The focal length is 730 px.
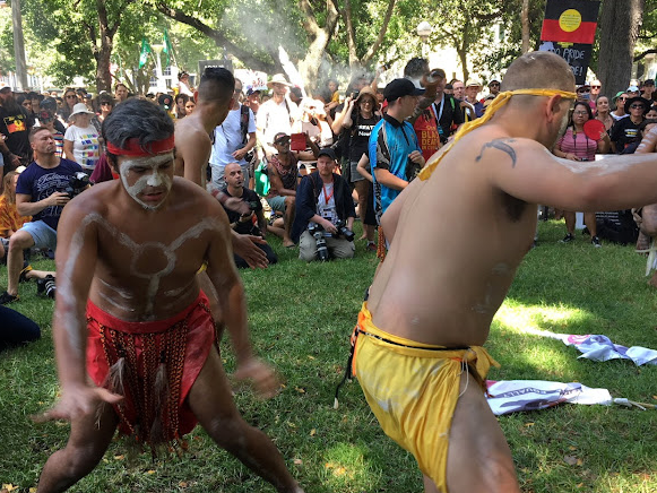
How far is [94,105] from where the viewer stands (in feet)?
52.8

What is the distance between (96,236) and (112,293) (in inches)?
13.1

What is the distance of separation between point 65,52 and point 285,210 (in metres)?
18.7

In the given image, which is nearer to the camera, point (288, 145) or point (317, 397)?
point (317, 397)

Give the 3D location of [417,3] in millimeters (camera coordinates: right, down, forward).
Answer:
(3760, -10205, 30886)

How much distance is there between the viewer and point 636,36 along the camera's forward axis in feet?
46.6

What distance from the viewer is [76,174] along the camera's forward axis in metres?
7.49

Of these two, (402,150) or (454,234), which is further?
(402,150)

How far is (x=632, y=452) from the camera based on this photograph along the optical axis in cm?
389

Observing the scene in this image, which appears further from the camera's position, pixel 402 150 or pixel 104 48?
pixel 104 48

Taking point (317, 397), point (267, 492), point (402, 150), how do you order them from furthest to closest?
point (402, 150), point (317, 397), point (267, 492)

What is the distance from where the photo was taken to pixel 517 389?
4.58 meters

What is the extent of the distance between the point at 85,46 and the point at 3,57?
57.8 metres

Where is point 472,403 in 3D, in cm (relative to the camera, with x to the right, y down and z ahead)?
(45, 49, 229)

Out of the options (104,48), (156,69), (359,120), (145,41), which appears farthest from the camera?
(156,69)

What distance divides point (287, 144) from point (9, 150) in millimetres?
4348

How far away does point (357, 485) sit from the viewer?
3666 mm

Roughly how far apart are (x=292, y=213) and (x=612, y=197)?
8230mm

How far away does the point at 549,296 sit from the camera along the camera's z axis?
274 inches

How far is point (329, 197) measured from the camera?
30.9 feet

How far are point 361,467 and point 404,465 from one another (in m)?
0.23

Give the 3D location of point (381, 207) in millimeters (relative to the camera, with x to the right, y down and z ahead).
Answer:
(489, -358, 6711)

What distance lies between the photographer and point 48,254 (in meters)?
9.17
